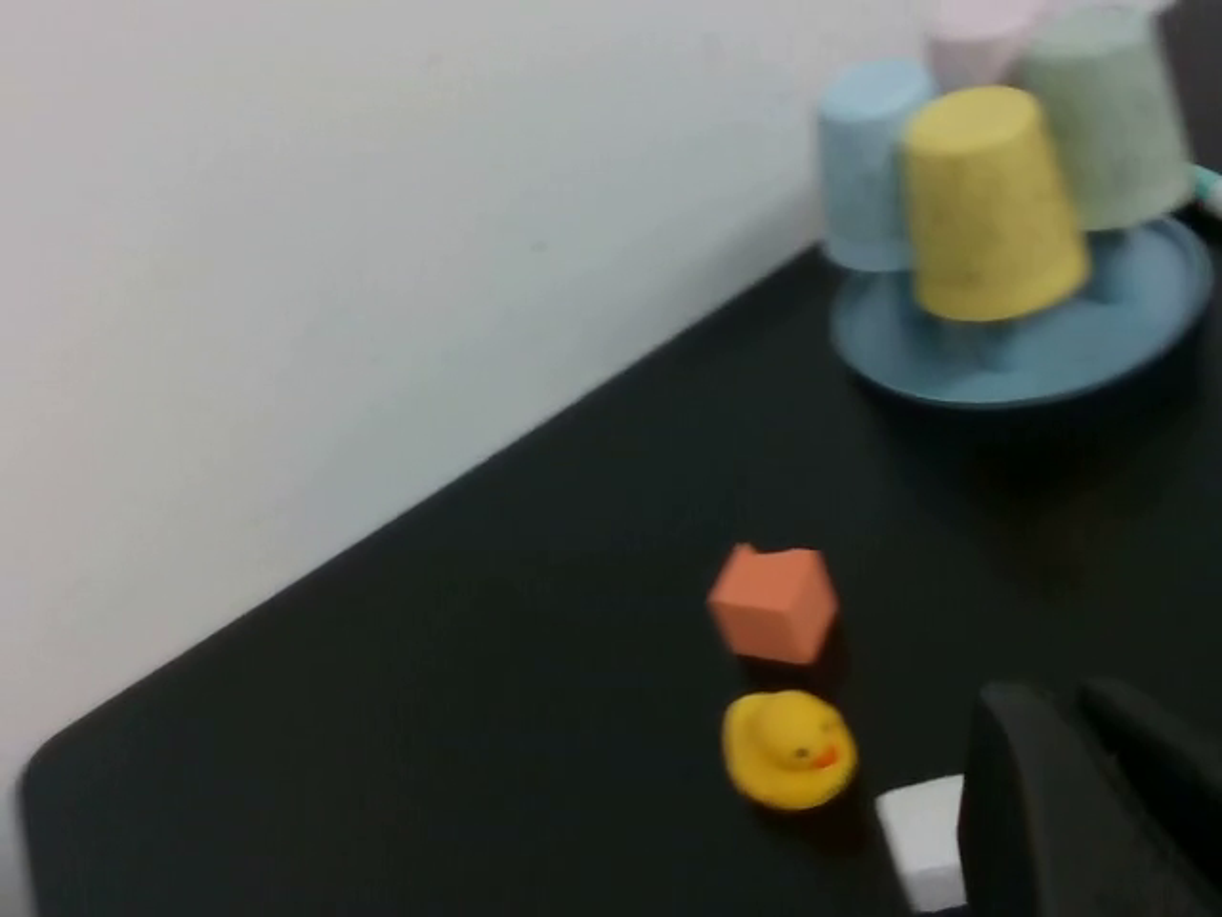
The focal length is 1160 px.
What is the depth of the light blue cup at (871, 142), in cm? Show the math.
True span ~ 10.3 cm
Endpoints: (853, 268), (883, 62)
Span in pixels = sqrt((883 - 853)**2 + (268 - 62)**2) = 208 px
Depth = focal length * true span / span in pixels = 1160 * 10.3 / 208 = 57.4 cm
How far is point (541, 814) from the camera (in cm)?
50.2
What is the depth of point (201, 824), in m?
0.566
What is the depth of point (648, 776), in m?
0.499
